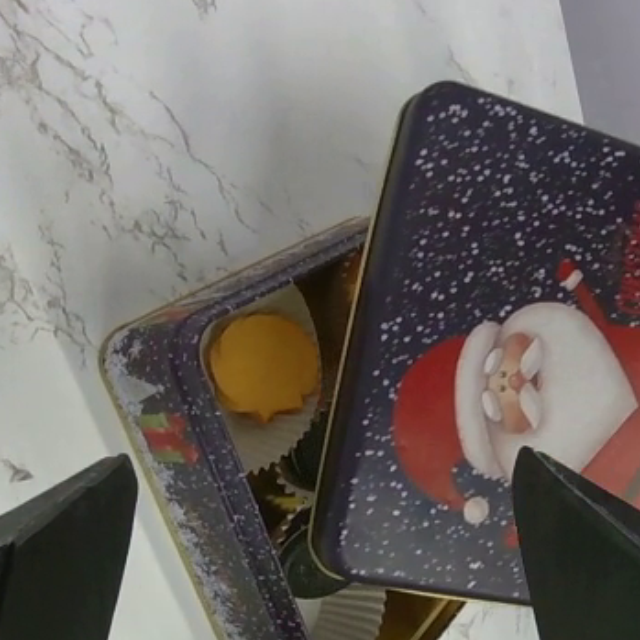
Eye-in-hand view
Panning a tight window horizontally from the lid at 567,283 toward the white pleated paper liner at 263,442: is that a pan to the right or left?
=> left
If paper is unrolled rightward across the image from beyond both, which of the lid at 567,283 or the white pleated paper liner at 263,442 vanishes under it second?
=> the lid
A horizontal line sweeps up the photo from the bottom edge. Which of the white pleated paper liner at 263,442 or the lid at 567,283 does it touch first?
=> the white pleated paper liner
